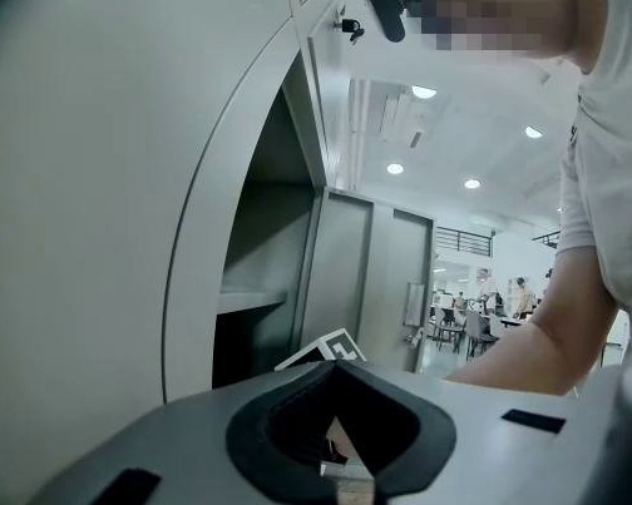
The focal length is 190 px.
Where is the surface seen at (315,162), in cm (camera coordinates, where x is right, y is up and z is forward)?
(-0.2, 14.1, 28.4)

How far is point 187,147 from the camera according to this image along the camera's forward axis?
0.059 meters

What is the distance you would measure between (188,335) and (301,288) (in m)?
0.274

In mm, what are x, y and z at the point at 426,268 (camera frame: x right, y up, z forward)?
(243, -33, 375)

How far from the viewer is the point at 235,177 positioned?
92 mm

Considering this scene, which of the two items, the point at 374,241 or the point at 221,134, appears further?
the point at 374,241

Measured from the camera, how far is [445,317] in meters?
2.943

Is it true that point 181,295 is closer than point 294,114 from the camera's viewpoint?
Yes

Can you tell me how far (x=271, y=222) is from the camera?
0.415 meters

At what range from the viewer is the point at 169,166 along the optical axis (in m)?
0.054

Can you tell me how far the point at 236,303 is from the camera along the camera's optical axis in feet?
0.648

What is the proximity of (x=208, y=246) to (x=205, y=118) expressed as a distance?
0.178 ft

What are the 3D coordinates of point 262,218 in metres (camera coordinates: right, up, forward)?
(-0.120, 0.077, 0.421)

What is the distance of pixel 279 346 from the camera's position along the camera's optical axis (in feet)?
1.171

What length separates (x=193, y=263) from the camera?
0.240 feet

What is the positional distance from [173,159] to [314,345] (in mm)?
192

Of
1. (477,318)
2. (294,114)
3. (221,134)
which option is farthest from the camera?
(477,318)

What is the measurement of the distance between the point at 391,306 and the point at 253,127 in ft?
1.201

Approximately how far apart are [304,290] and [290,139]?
0.245m

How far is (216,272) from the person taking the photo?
8.8cm

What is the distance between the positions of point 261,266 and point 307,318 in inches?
6.09

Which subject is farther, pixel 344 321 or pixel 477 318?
pixel 477 318

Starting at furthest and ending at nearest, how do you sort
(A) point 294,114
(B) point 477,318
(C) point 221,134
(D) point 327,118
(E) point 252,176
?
(B) point 477,318
(E) point 252,176
(D) point 327,118
(A) point 294,114
(C) point 221,134
